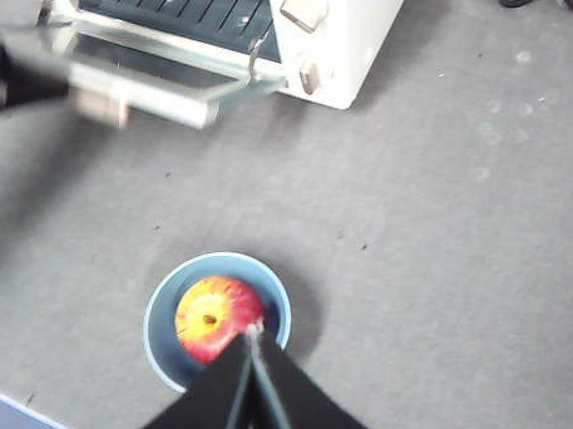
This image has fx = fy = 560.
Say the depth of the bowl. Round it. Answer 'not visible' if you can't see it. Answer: about 19 inches
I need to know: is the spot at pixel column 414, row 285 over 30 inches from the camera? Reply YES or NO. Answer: NO
